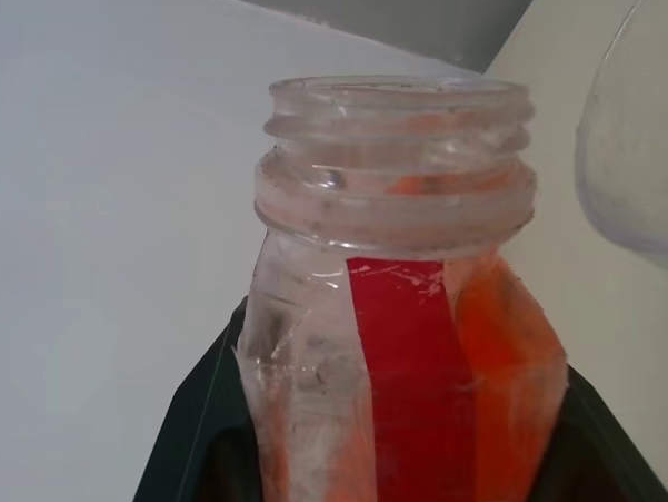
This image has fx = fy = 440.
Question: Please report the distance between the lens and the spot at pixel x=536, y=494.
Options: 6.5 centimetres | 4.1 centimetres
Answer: 6.5 centimetres

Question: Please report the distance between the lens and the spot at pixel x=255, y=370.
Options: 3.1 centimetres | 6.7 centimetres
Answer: 6.7 centimetres

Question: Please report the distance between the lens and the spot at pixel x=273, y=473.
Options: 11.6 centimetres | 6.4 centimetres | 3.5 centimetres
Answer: 6.4 centimetres

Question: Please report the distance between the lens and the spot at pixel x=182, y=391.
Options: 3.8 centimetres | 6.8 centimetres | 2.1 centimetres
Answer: 6.8 centimetres

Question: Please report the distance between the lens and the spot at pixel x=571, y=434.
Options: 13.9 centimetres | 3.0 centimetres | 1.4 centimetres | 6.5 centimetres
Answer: 6.5 centimetres

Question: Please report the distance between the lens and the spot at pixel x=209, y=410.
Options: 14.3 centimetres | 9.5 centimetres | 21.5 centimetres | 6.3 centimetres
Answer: 6.3 centimetres

